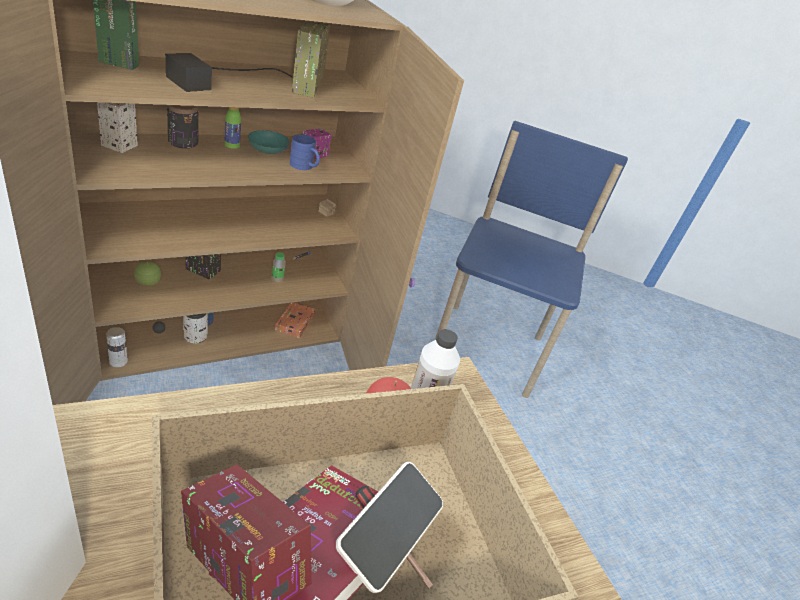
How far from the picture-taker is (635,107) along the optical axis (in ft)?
8.77

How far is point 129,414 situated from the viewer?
79.7cm

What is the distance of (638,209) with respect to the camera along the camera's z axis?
9.543 ft

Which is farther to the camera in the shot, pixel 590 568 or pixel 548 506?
pixel 548 506

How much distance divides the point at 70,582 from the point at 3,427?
10.95 inches

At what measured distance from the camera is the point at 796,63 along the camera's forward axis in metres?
2.40

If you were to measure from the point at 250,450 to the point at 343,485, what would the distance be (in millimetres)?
129

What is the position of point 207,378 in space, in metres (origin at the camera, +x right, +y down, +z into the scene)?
(-0.646, 0.263, 1.950)

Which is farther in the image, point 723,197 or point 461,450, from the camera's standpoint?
point 723,197

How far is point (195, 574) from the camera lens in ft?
2.12

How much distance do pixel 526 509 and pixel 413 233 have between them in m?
0.95

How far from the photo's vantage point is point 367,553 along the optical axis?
2.002ft

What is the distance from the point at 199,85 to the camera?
4.871 feet

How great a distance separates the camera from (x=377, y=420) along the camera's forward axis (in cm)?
78.8

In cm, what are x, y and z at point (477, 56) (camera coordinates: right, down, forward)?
(36.9, -116.0, 277.1)

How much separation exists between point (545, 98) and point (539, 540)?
2517 mm

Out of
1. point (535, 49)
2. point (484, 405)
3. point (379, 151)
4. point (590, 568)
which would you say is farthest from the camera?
point (535, 49)
